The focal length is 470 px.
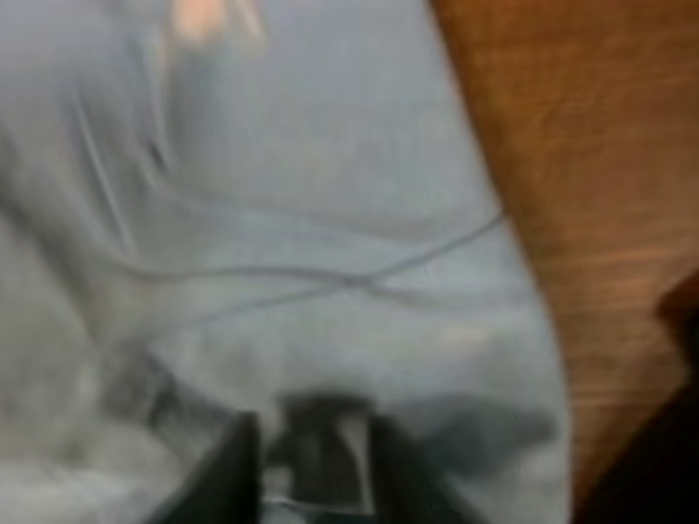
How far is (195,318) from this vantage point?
10.9cm

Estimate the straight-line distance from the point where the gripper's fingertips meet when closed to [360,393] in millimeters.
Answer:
16

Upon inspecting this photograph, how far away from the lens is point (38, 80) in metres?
0.102

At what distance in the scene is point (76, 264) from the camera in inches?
4.30

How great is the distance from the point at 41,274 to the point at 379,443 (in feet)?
0.294

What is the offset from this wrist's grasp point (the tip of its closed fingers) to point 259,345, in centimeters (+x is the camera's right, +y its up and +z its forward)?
(-1.6, 1.5, 1.4)

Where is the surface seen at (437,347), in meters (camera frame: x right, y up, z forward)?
(0.019, -0.019, 0.105)

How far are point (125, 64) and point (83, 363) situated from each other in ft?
0.234

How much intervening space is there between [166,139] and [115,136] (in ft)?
0.040

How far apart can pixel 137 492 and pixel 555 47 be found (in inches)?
5.53

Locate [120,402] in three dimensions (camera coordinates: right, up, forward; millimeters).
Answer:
(-56, -35, 113)

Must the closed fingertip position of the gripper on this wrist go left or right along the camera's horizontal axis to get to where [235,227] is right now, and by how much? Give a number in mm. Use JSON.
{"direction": "left", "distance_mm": 20}

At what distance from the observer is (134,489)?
11.6 centimetres

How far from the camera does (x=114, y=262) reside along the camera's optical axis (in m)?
0.109

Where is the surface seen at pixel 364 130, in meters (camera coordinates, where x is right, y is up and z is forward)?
(0.003, 0.028, 0.099)

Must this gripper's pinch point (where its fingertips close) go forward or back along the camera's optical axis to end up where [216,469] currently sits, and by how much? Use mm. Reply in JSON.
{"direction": "back", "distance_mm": 28}

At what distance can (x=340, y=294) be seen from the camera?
0.346 ft

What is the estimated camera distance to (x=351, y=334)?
10.6cm

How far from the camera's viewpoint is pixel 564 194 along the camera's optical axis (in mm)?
100

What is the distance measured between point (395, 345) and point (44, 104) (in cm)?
9.7

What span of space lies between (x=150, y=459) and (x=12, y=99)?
0.300 ft

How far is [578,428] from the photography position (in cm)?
10.6
